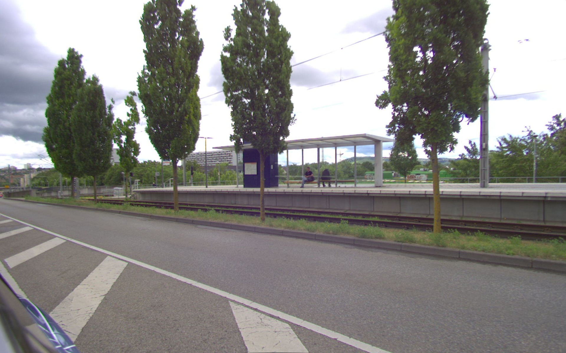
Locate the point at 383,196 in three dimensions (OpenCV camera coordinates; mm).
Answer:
(4586, 907, 12867)

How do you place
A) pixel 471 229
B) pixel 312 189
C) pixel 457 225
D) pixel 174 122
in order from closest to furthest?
1. pixel 471 229
2. pixel 457 225
3. pixel 174 122
4. pixel 312 189

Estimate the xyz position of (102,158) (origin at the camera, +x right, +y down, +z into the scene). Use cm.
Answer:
(-1223, -116, 2041)

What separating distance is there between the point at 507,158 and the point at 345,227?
1758cm

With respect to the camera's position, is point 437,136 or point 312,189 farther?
point 312,189

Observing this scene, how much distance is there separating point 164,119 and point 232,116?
4861 mm

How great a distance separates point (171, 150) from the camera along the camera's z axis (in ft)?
43.1

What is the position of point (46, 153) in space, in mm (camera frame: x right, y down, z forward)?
(-18836, -1774, 23882)

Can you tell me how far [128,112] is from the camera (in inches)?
679

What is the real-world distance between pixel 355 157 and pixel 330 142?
5.69 ft

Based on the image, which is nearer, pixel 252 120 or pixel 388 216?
pixel 252 120

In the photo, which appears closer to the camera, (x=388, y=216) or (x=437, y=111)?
(x=437, y=111)

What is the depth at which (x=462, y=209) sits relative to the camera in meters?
11.5

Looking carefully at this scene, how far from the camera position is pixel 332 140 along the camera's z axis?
1531cm

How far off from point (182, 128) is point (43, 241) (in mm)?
6883

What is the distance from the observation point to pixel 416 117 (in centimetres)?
632

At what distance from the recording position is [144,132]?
1329 cm

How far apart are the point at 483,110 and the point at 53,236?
1172 cm

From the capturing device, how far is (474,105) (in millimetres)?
6247

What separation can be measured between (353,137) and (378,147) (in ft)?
7.26

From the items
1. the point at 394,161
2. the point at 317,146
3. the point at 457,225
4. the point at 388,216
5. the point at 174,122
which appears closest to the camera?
the point at 457,225

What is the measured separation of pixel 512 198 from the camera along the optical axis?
10101 mm

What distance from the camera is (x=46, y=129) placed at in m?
24.1
